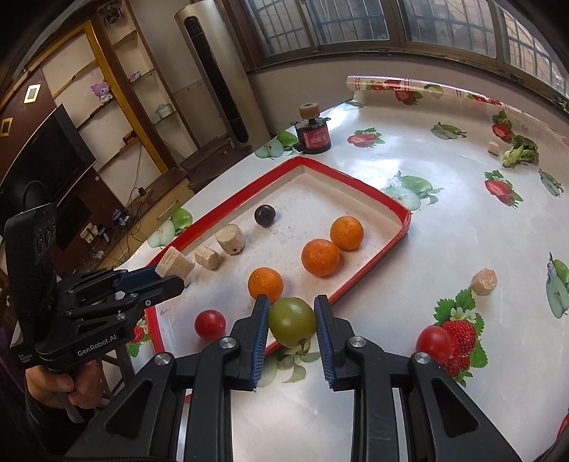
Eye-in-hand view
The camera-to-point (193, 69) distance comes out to 139.8 cm.
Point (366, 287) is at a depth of 19.8 cm.
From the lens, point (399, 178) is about 27.6 cm away.
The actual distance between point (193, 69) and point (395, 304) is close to 231.6 cm.
